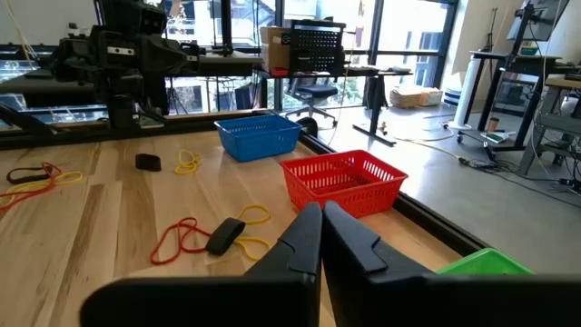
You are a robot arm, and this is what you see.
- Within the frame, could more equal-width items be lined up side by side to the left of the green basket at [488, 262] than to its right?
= yes
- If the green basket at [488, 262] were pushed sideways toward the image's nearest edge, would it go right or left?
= right
